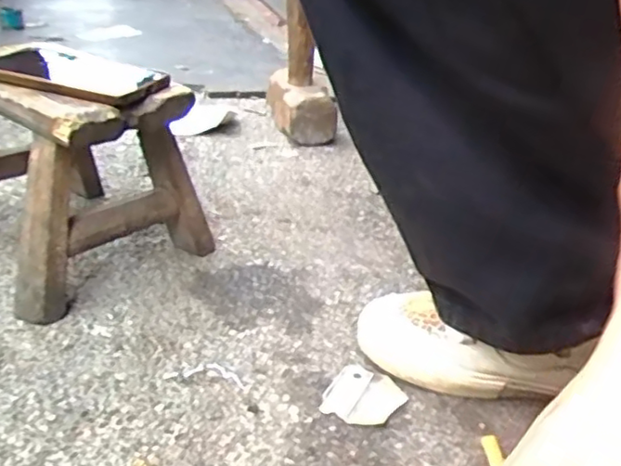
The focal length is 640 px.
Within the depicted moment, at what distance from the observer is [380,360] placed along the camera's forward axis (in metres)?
0.518

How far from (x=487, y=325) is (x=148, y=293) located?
0.332 meters

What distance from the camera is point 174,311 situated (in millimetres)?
598

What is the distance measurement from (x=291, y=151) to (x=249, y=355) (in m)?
0.516

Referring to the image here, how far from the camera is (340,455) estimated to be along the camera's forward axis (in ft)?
1.478

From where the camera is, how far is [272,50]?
1.599 m

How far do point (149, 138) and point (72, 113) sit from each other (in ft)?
0.306

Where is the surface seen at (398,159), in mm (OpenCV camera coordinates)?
(59, -49, 428)

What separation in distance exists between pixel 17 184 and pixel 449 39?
592mm

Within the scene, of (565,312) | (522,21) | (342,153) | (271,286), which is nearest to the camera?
(522,21)

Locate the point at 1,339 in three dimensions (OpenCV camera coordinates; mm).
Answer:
(-272, 94, 543)

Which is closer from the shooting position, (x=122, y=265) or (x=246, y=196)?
(x=122, y=265)

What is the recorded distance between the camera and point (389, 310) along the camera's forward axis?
0.546 m

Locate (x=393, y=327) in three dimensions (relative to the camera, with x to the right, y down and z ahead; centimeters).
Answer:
(6.8, 7.8, 53.1)

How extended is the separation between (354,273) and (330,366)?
6.28 inches

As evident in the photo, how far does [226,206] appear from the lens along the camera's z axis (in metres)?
0.813

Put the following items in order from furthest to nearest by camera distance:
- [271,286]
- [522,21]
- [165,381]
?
[271,286]
[165,381]
[522,21]

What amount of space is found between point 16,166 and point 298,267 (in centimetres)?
38.4

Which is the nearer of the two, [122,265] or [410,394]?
[410,394]

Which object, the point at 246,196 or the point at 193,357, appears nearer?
the point at 193,357

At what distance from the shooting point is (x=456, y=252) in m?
0.432

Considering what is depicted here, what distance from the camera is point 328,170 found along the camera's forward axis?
94.7 cm

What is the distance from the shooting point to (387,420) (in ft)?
1.582
